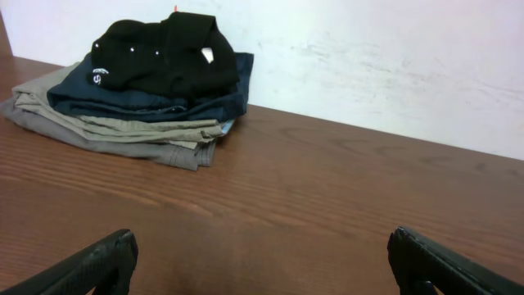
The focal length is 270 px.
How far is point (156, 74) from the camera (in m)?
0.374
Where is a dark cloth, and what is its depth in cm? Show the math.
Pixel: (150, 56)
Endpoints: (92, 48), (234, 59)
Apparent size = sqrt((234 - 92)^2 + (59 - 48)^2) = 142 px
Actual size ≈ 22.1 cm
Depth = focal length * actual size / apparent size = 270 * 22.1 / 142 = 42.0 cm
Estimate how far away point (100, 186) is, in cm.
31.6
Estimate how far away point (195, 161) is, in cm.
36.7
